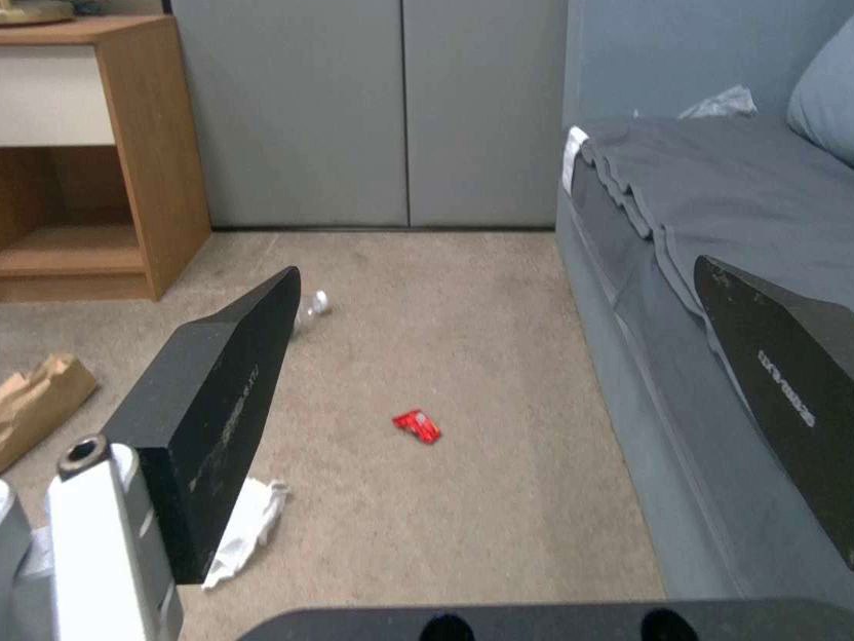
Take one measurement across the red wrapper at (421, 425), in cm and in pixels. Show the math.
Real size ≈ 7.1 cm
Endpoints: (402, 414), (439, 436)
Apparent size = √((439 − 402)² + (436 − 414)²) = 43 px
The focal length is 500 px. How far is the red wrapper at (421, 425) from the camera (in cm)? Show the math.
Depth = focal length × real size / apparent size = 500 × 7.1 / 43 = 82.6 cm
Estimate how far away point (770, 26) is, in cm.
103.1
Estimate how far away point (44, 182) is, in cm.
123.4
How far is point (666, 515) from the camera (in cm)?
57.0
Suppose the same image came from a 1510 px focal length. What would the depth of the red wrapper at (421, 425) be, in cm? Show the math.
Depth = focal length × real size / apparent size = 1510 × 7.1 / 43 = 249.3 cm
